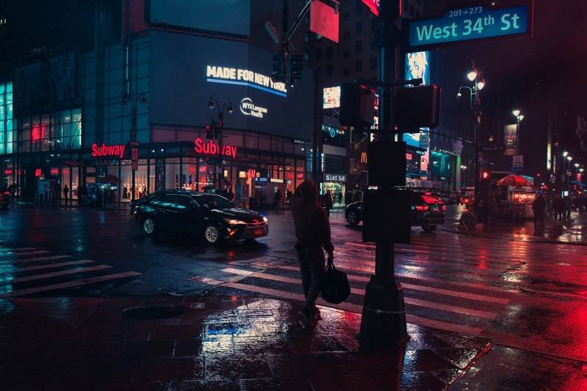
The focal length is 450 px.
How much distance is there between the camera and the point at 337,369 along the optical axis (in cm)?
455

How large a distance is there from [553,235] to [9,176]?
63.9 m

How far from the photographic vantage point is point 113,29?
48.6m

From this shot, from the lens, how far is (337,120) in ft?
204

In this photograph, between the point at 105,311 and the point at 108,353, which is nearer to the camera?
the point at 108,353

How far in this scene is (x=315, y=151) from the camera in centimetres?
2772

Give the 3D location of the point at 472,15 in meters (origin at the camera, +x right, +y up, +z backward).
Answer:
(2.41, 2.43, -6.09)

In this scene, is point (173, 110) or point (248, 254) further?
point (173, 110)

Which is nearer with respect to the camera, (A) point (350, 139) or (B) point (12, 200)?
(B) point (12, 200)

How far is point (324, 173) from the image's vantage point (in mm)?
57094

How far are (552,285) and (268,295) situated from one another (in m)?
5.75

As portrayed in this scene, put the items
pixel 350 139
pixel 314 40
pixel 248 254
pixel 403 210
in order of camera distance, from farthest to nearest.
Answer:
pixel 314 40 > pixel 350 139 > pixel 248 254 > pixel 403 210

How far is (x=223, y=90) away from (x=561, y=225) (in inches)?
1246

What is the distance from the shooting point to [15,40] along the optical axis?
6406cm

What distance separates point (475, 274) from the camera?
10.2m

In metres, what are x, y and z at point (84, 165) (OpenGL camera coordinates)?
(-21.62, 3.14, -46.53)

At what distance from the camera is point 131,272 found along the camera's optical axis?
9758 millimetres

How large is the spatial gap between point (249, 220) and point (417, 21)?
31.1 ft

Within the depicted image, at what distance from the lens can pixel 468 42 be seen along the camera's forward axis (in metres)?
6.18

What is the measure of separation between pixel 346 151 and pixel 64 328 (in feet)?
189

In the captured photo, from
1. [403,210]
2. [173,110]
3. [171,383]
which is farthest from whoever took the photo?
[173,110]

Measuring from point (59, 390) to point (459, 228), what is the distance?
67.9ft

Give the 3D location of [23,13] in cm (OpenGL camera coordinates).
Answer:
(-3846, 2594, -6412)
